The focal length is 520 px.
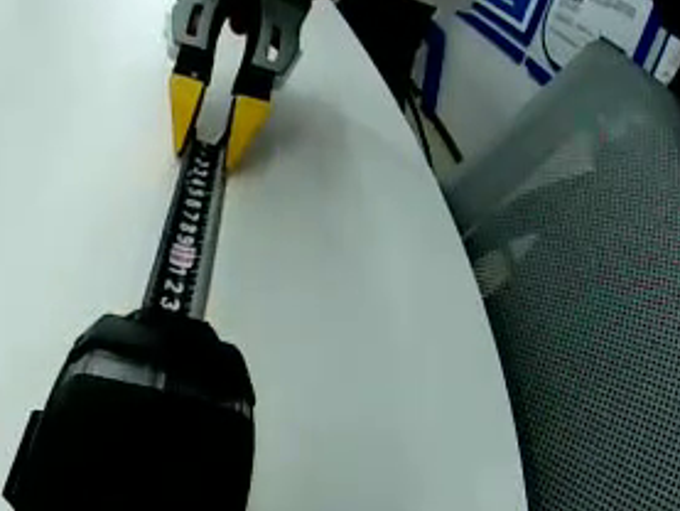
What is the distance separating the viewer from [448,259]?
35.0cm

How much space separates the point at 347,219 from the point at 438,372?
11.3 cm

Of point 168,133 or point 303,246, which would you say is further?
point 168,133

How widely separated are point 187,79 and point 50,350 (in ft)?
0.643

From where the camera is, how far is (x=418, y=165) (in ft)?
1.443

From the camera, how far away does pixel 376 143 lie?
0.437 metres

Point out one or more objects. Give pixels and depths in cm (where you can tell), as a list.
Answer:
- case (131, 485): 8.0 cm
- blade (187, 224): 26.3 cm
- grey mesh chair (678, 428)

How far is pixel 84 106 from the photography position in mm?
321

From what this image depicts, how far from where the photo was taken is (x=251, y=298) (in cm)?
24.6

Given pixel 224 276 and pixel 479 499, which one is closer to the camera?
pixel 479 499

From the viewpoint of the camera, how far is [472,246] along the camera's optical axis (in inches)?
17.86

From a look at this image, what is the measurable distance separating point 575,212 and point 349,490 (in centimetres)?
27.4

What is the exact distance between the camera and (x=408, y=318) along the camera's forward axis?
28.6cm

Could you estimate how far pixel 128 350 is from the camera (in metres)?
0.090

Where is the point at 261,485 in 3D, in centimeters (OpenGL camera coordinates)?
(-2.6, -8.5, -18.0)

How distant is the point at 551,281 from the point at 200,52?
0.278 m

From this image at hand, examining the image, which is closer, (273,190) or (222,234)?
(222,234)

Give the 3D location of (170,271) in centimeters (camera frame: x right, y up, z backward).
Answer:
(-7.9, -0.7, -23.5)
